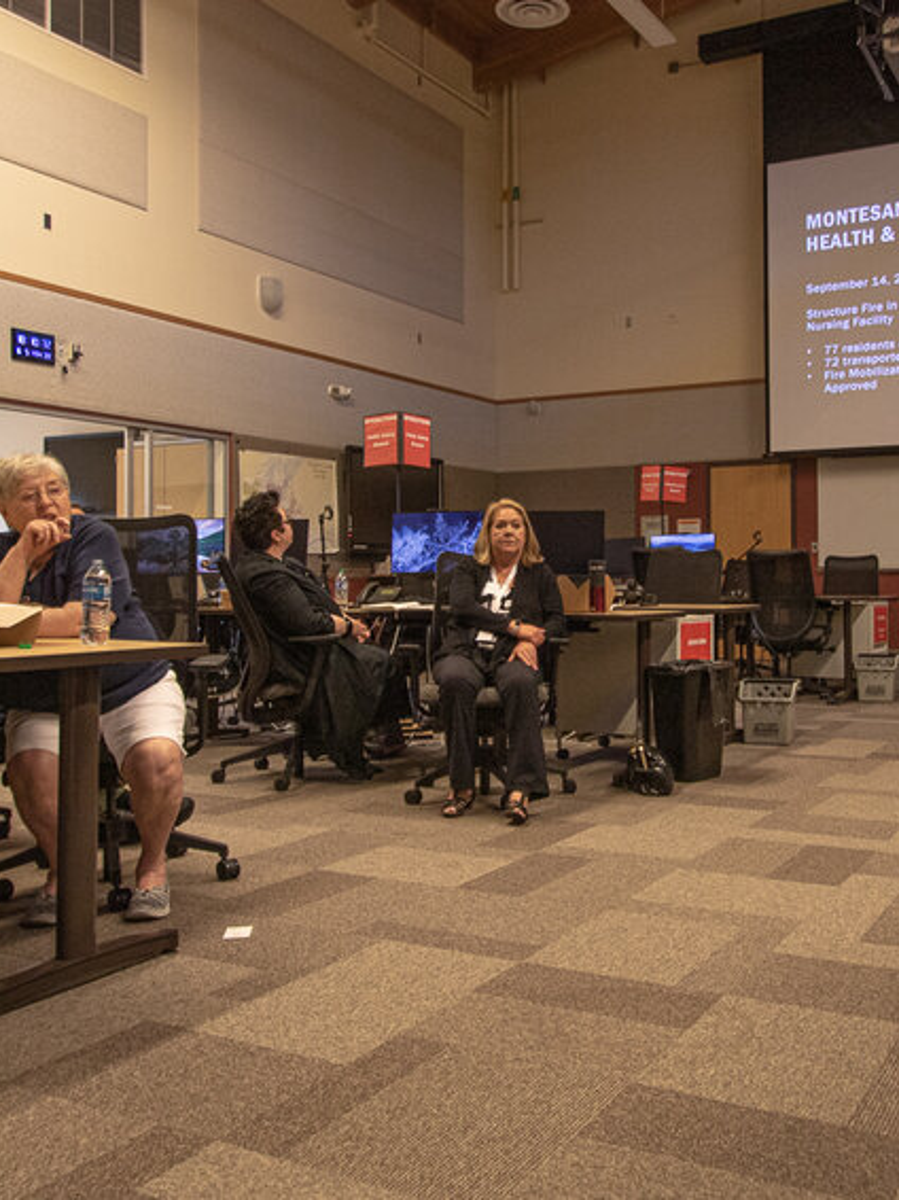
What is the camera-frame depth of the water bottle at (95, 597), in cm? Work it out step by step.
Opposite edges: (99, 559), (97, 645)
Physical span across the view ≈ 18.4 cm
Span in pixels = √((99 - 97)² + (645 - 559)²) = 86 px
Focal length ≈ 1070 px
Depth = focal length × physical span / span in pixels = 1070 × 18.4 / 86 = 228.9 cm
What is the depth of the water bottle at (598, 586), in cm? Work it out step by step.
Opposite edges: (596, 559), (600, 613)
Physical span across the view ≈ 22.5 cm
Span in pixels = √((600 - 596)² + (613 - 559)²) = 54 px
Depth = focal length × physical span / span in pixels = 1070 × 22.5 / 54 = 445.8 cm
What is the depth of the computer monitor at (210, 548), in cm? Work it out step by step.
Opposite edges: (209, 517), (212, 572)
Physical span across the view ≈ 31.7 cm
Span in pixels = √((212 - 209)² + (572 - 517)²) = 55 px
Depth = focal length × physical span / span in pixels = 1070 × 31.7 / 55 = 616.7 cm
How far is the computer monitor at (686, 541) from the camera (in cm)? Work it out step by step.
Opposite edges: (648, 541), (716, 541)
Physical span across the view ≈ 39.1 cm
Span in pixels = 716 - 648 = 68 px
Depth = focal length × physical span / span in pixels = 1070 × 39.1 / 68 = 615.2 cm
